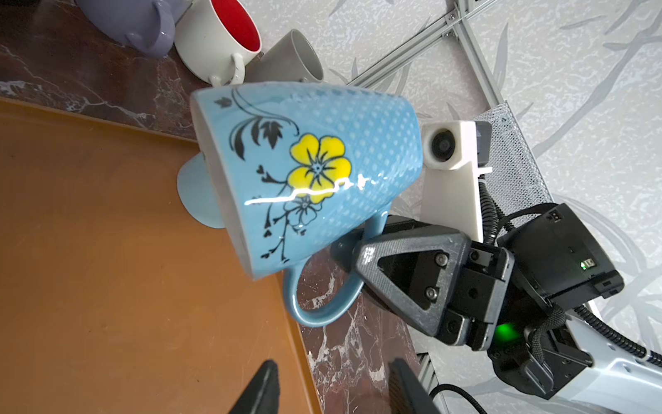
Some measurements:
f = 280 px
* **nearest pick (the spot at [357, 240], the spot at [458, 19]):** The spot at [357, 240]
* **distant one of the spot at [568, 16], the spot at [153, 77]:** The spot at [568, 16]
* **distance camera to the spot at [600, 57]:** 0.586 meters
